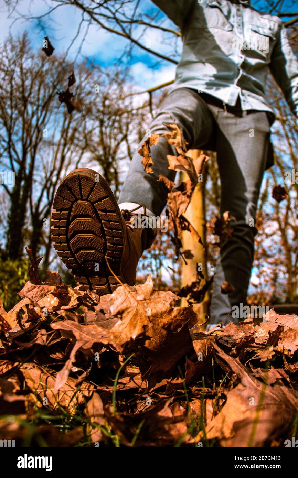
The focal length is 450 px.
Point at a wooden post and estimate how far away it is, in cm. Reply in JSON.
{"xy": [192, 246], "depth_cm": 259.5}
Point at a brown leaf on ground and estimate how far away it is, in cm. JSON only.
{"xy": [151, 325], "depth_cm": 78.6}
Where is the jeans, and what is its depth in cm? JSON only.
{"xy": [234, 174], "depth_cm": 158.6}
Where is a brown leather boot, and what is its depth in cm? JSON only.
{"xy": [94, 232], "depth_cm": 103.9}
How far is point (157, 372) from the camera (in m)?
0.808
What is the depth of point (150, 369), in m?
0.800
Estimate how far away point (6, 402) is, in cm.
68.0
